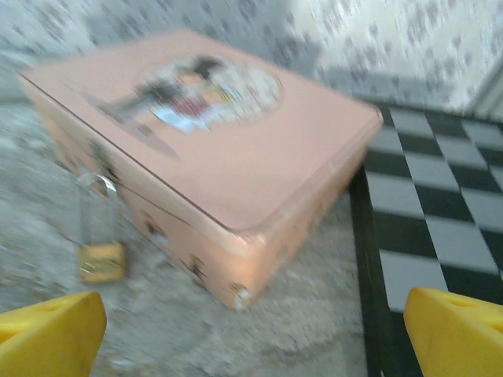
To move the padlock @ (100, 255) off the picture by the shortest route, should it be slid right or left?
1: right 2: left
2: left

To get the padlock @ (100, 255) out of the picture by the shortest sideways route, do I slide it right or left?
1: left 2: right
1: left

